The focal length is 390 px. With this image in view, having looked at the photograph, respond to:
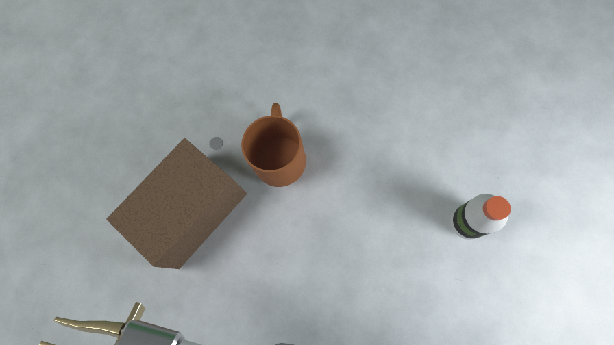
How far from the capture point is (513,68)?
2.252ft

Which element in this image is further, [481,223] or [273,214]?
[273,214]

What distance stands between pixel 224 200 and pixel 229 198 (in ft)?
0.051

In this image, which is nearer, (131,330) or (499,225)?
(131,330)

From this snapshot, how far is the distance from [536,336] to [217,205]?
502 mm

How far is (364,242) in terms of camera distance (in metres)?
0.625

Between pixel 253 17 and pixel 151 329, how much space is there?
0.588 m

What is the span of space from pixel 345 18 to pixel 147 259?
539mm

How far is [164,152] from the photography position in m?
0.695

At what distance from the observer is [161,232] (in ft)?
1.832

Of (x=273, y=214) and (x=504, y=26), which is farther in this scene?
(x=504, y=26)

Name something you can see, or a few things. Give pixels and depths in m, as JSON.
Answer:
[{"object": "bottle", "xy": [480, 216], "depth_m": 0.521}, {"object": "box", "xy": [177, 207], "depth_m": 0.567}, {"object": "mug", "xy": [274, 149], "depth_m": 0.676}, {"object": "coin", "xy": [216, 143], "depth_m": 0.690}]

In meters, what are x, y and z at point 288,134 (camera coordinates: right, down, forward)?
(-0.030, -0.063, 0.656)

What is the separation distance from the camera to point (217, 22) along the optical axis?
76.1 centimetres

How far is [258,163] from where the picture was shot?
0.671 meters

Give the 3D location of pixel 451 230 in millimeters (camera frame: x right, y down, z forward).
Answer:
(226, 91, 620)

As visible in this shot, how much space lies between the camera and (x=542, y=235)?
60.7cm

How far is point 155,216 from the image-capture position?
565mm
